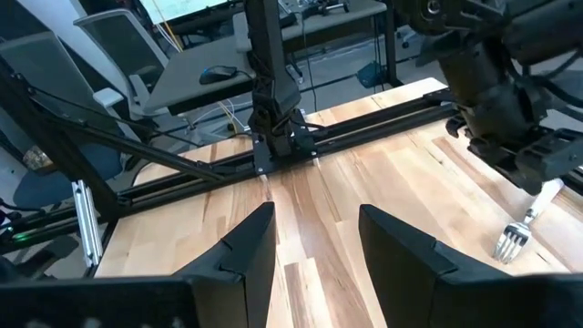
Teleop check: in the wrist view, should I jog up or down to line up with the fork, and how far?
0.150 meters down

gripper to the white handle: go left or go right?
right

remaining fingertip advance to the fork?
0.203 meters

